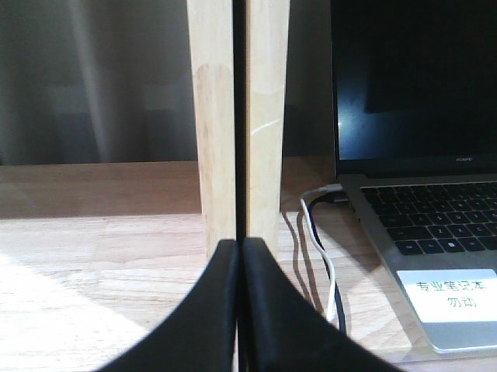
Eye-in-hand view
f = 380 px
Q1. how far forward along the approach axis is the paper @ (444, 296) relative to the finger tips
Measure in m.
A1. 0.128 metres

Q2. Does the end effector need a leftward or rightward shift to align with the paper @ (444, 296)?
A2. right

